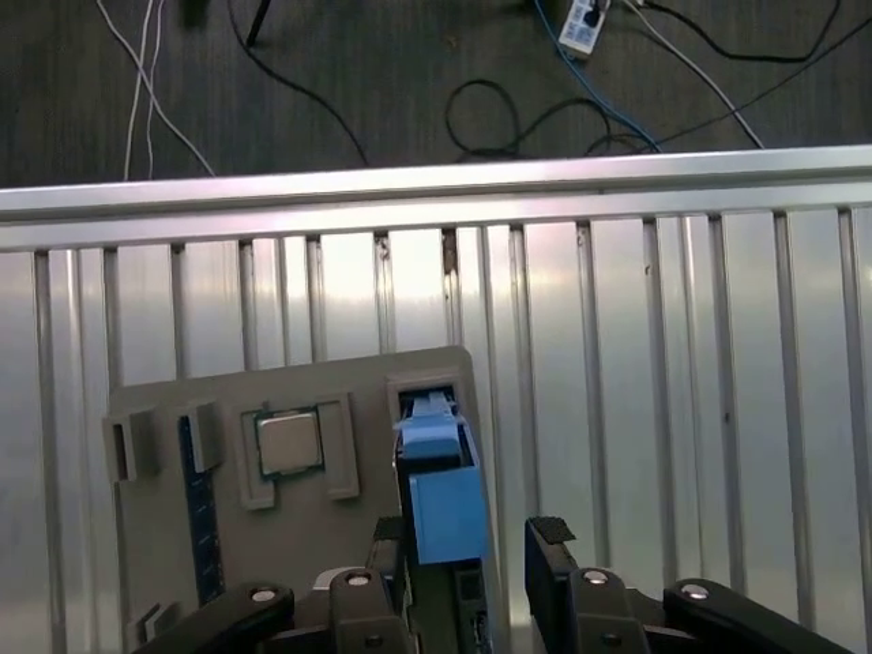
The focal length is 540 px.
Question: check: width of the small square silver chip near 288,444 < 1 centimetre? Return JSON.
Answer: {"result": false}

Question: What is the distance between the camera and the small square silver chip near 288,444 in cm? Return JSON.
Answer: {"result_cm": 29.7}

